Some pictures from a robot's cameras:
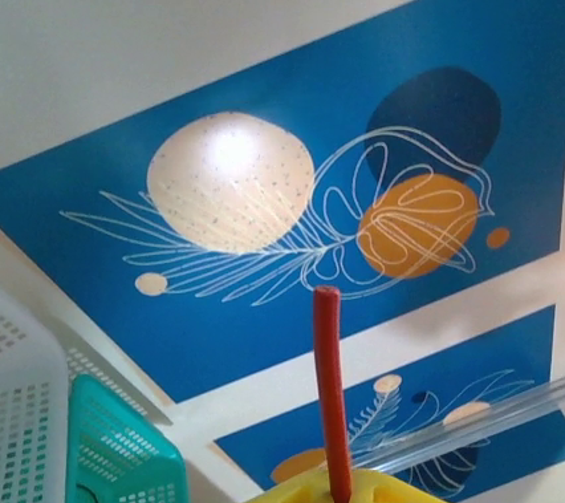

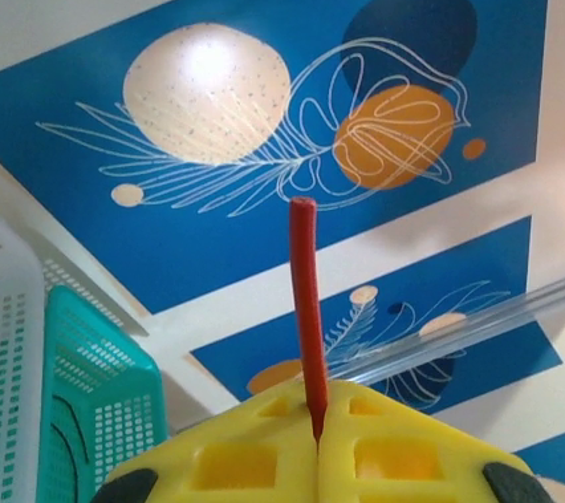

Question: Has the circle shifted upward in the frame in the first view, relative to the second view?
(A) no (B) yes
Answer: (A) no

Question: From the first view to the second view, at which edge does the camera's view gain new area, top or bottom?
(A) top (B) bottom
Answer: (B) bottom

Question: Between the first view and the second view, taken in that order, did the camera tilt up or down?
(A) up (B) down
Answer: (B) down

